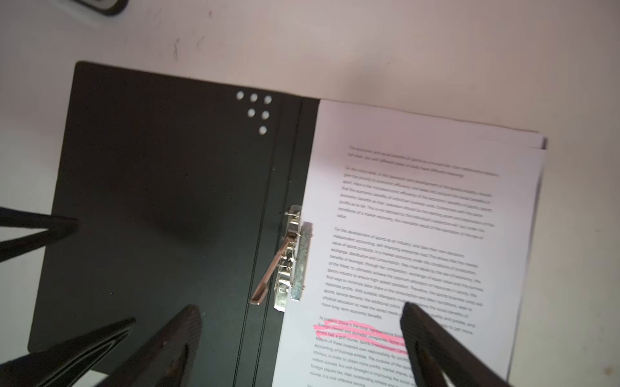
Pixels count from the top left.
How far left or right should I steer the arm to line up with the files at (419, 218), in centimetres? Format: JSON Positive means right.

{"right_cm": 12}

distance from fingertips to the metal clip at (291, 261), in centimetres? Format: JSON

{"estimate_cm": 13}

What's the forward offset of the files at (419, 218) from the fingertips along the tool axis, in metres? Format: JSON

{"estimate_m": 0.12}

